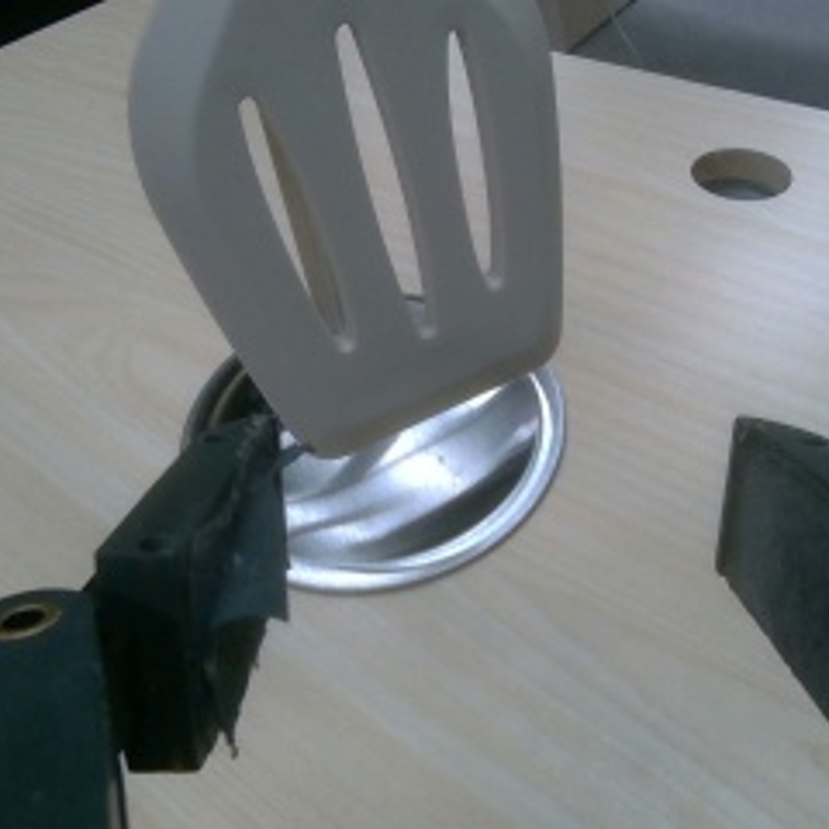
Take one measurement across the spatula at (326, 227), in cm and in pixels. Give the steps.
Actual span ≈ 6.6 cm
Endpoints: (167, 227), (557, 227)
Span in pixels = 557 − 167 = 390 px
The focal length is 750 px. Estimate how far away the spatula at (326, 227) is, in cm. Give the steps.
Depth = focal length × actual span ÷ span in pixels = 750 × 6.6 ÷ 390 = 12.7 cm
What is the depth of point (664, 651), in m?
0.227
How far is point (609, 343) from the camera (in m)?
0.313
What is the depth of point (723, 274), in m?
0.336
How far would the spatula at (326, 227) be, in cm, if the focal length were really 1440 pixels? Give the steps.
Depth = focal length × actual span ÷ span in pixels = 1440 × 6.6 ÷ 390 = 24.4 cm
